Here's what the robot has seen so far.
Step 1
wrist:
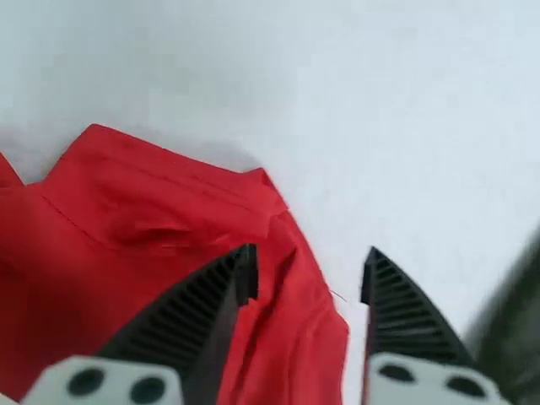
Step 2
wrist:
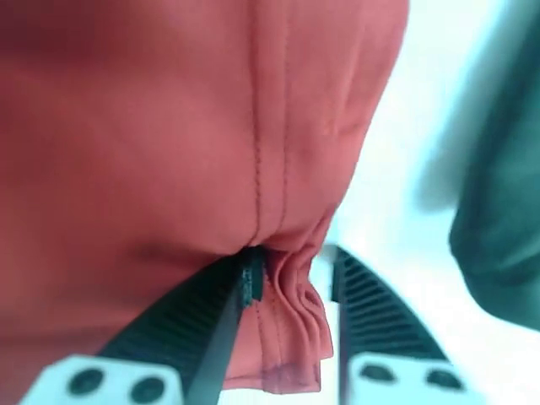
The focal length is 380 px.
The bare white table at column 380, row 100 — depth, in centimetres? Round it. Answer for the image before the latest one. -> 22
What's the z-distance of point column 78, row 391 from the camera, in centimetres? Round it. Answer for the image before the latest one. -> 7
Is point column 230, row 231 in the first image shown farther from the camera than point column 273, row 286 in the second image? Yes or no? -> Yes
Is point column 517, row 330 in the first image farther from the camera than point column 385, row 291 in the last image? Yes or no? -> Yes
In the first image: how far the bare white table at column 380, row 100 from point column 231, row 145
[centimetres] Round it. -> 9
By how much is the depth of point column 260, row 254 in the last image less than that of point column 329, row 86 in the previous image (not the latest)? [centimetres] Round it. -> 9
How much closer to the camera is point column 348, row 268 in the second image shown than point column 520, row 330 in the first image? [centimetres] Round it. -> 9
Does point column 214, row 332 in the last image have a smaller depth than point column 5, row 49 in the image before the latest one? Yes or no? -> Yes
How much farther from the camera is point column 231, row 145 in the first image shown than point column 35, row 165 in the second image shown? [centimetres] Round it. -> 12
